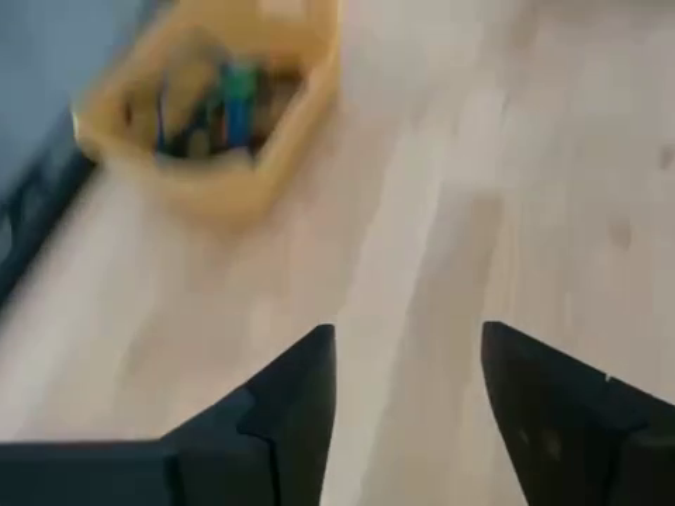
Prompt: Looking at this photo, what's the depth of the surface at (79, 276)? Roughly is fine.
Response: 364 millimetres

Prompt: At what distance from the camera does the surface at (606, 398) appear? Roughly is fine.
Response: 65 millimetres

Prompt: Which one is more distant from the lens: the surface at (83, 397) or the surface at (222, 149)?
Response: the surface at (222, 149)

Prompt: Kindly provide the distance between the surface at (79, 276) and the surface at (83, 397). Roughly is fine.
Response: 97 millimetres

